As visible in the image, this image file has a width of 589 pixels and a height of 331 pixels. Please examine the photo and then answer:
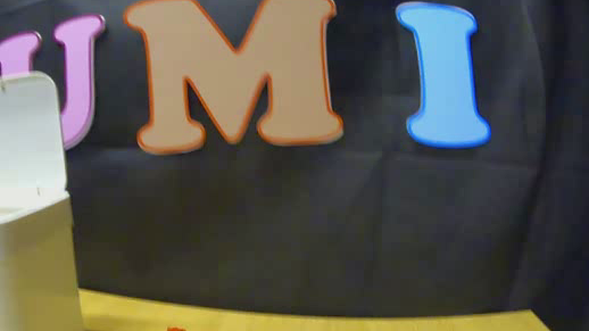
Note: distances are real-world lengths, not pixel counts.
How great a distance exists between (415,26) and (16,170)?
69.8 centimetres

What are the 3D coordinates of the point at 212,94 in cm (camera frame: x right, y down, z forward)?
(-13.3, -13.9, 62.1)

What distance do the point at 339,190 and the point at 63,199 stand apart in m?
0.43

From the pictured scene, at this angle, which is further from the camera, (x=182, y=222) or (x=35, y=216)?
(x=182, y=222)

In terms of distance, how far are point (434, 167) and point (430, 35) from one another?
0.26 meters

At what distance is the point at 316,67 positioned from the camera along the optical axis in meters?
0.62

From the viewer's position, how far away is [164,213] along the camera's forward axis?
638 mm

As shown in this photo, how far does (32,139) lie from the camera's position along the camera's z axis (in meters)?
0.42

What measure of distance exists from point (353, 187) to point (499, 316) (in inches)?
17.34

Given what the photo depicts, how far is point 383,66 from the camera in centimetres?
61.7

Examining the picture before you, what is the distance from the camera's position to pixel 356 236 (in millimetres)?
640

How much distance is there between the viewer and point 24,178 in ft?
1.41

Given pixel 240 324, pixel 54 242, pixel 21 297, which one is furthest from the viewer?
pixel 240 324

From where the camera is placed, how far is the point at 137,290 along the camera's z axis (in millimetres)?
652

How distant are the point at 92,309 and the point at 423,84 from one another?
75.0 centimetres

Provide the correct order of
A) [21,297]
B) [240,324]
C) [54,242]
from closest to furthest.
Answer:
[21,297] → [54,242] → [240,324]

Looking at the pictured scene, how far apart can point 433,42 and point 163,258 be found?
2.207 feet

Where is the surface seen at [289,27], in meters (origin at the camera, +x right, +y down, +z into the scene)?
(0.006, -0.268, 0.611)

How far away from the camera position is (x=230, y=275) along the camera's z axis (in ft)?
2.13

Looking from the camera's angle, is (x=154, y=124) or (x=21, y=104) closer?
(x=21, y=104)

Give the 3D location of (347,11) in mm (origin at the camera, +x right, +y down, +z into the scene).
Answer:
(109, -305, 610)

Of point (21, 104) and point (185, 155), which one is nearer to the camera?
point (21, 104)

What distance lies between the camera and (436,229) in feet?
2.09
